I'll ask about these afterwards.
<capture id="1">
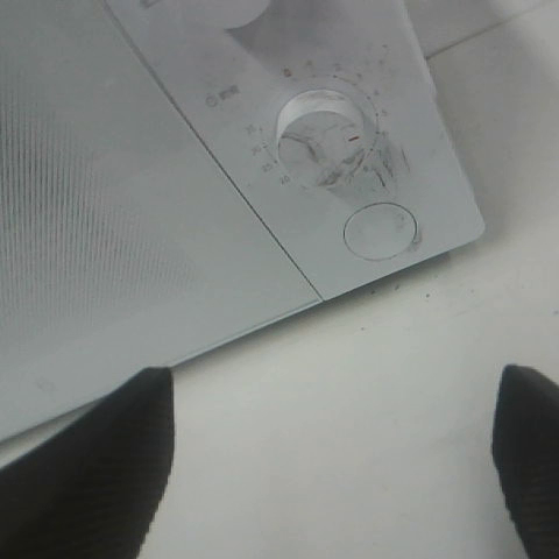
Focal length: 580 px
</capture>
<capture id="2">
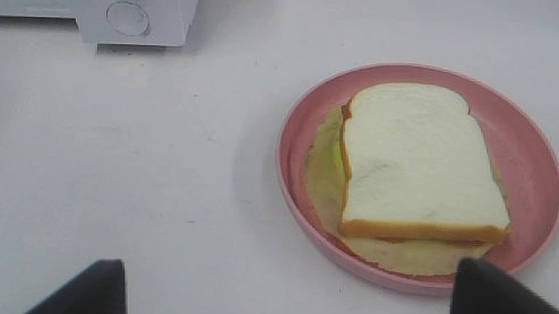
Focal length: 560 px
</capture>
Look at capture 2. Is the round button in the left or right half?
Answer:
left
